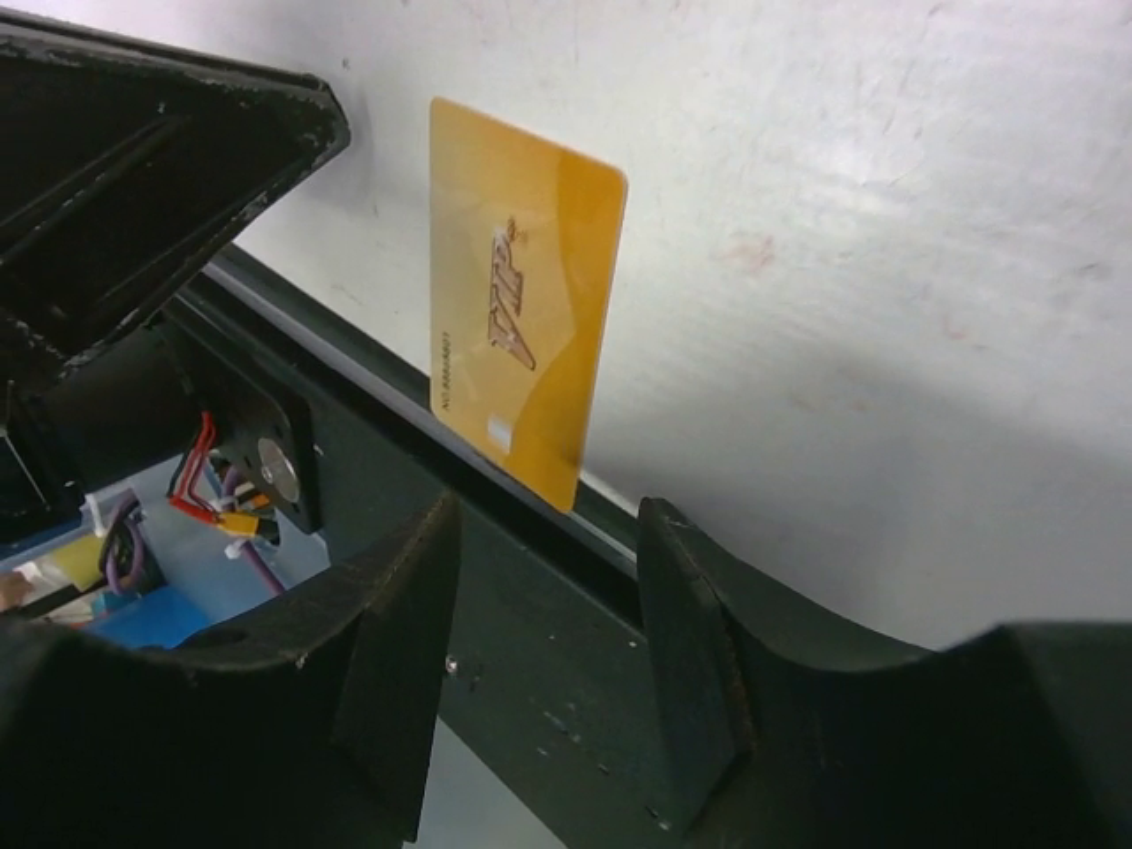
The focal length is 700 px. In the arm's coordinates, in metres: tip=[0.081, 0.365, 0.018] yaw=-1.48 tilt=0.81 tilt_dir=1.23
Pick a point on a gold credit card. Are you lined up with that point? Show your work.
Gold credit card: pixel (527, 211)
Where the gripper would land if it went straight down: (602, 474)
Error right in the image ≈ -0.021 m
Error up in the image ≈ 0.056 m
Image right, in the arm's axes = (cos(yaw), sin(yaw)) = (cos(-1.48), sin(-1.48)) = (0.091, -0.996)
Image up, in the arm's axes = (-sin(yaw), cos(yaw)) = (0.996, 0.091)
Move = error right · image right + error up · image up = -0.021 · (0.091, -0.996) + 0.056 · (0.996, 0.091) = (0.054, 0.026) m
New position = tip + move = (0.081, 0.365) + (0.054, 0.026) = (0.135, 0.391) m
Distance to move = √(0.054² + 0.026²) = 0.060 m
Lined up (within 0.02 m)? 0.060 ≥ 0.02, so no
